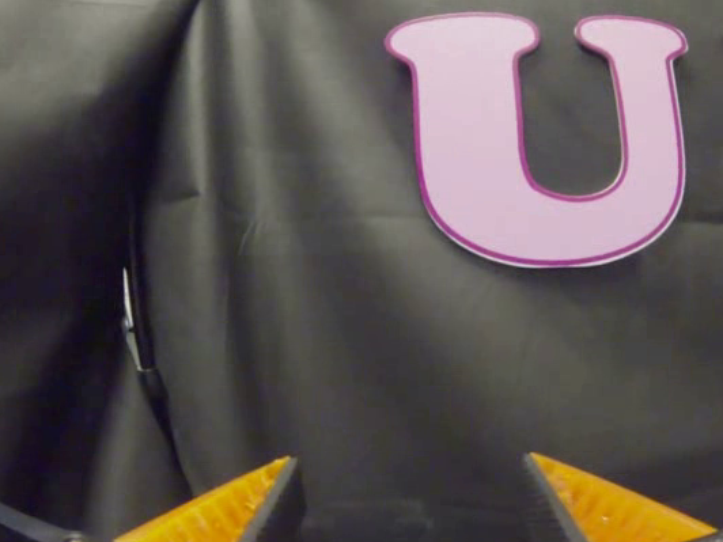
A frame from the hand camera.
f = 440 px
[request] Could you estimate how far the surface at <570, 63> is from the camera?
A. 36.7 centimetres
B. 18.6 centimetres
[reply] A. 36.7 centimetres
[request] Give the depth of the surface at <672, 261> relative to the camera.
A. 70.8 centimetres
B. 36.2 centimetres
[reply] B. 36.2 centimetres
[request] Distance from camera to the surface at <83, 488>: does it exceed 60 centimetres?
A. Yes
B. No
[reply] B. No
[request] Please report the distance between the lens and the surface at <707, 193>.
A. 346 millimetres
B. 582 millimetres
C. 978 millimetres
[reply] A. 346 millimetres
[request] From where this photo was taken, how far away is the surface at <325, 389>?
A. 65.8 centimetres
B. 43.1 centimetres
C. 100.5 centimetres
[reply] B. 43.1 centimetres
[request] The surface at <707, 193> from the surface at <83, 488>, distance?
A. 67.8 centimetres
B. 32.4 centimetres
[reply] A. 67.8 centimetres
